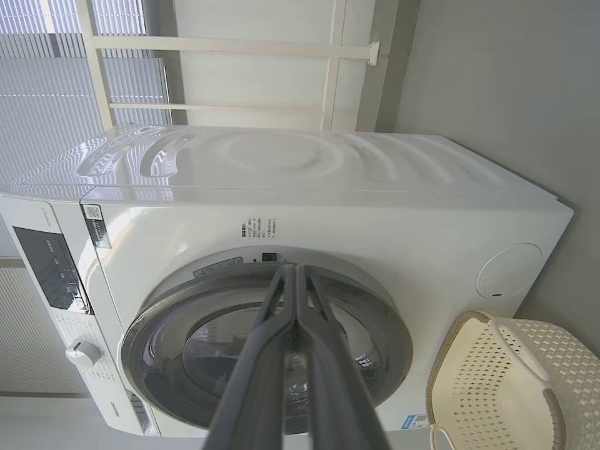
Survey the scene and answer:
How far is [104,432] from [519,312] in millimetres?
1961

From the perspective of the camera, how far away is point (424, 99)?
2.850 feet

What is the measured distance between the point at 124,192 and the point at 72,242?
0.100 metres

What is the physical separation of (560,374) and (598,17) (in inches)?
18.59

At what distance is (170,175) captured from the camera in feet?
1.445

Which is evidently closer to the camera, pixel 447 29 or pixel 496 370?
pixel 496 370

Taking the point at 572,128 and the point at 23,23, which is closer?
the point at 572,128

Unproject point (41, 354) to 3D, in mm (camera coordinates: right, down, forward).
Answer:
(-1382, 696, 1518)

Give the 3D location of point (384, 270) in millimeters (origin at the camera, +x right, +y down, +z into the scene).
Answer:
(122, 66, 445)

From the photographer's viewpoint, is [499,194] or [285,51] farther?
[285,51]

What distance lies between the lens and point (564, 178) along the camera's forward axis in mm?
464

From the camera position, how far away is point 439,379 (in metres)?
0.560

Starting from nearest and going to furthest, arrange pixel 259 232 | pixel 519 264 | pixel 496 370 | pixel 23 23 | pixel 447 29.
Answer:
pixel 259 232
pixel 519 264
pixel 496 370
pixel 447 29
pixel 23 23

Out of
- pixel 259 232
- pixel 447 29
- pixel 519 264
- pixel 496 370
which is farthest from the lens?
pixel 447 29

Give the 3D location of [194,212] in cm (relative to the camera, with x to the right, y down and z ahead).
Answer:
(-13.3, -1.5, 37.6)

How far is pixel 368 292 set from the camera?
1.301 feet

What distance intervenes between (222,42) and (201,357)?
3.147ft

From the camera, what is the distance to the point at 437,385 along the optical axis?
570 millimetres

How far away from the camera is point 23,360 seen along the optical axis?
153.4 centimetres

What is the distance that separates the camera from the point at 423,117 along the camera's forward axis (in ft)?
2.873

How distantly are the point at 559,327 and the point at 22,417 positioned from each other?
2.417 m

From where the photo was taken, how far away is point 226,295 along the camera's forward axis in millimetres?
387

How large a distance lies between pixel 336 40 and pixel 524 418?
1.084 m
